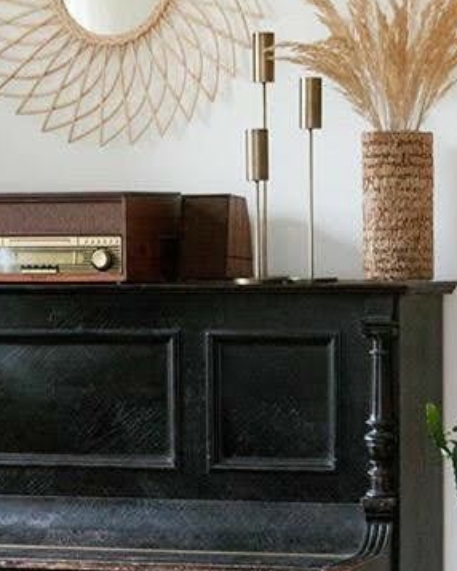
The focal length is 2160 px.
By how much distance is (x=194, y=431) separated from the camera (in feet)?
15.3

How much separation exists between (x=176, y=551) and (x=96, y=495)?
0.32 meters

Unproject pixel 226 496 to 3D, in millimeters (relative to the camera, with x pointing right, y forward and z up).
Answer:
(-5, 4636, -453)

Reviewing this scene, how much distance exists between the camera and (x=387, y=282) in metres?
4.46

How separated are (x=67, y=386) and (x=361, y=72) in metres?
0.94

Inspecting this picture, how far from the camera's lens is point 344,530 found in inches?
177

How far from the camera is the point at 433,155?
4.83 metres

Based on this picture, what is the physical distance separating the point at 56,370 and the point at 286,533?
653 millimetres

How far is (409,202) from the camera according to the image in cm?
466

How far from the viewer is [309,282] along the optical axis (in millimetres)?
4518

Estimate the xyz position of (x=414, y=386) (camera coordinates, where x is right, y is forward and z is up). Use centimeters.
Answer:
(40, 465, -22)

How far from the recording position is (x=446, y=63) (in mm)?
4732

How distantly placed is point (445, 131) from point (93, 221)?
0.82 m

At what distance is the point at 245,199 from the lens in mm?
4851

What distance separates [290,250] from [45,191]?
61 cm

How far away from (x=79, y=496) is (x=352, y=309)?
29.1 inches

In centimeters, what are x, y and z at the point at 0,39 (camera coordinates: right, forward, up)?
(-54, 517, 59)

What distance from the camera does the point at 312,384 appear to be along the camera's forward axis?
15.1 feet
